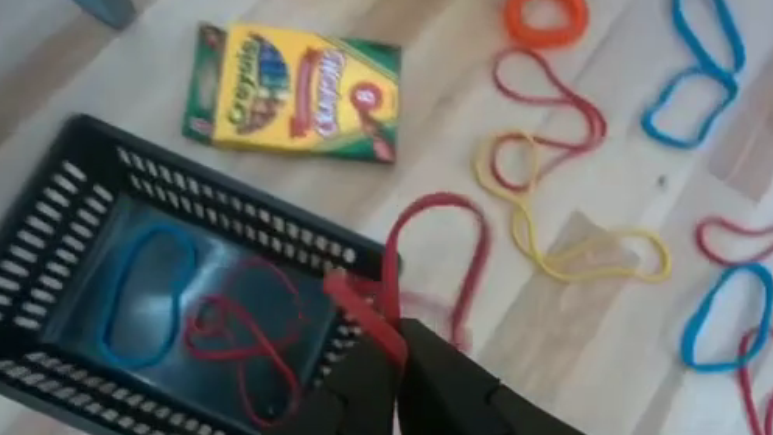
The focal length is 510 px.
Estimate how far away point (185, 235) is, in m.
0.254
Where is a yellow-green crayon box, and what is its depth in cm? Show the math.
Location: (294, 89)
Endpoints: (192, 81), (398, 101)
Apparent span = sqrt((398 - 192)^2 + (101 - 81)^2) = 207 px
True span: about 11.1 cm
Depth = focal length * true span / apparent span = 510 * 11.1 / 207 = 27.3 cm
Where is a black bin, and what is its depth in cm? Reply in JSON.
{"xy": [108, 187], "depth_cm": 24.4}
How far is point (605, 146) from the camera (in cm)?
29.6
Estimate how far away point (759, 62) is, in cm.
32.1
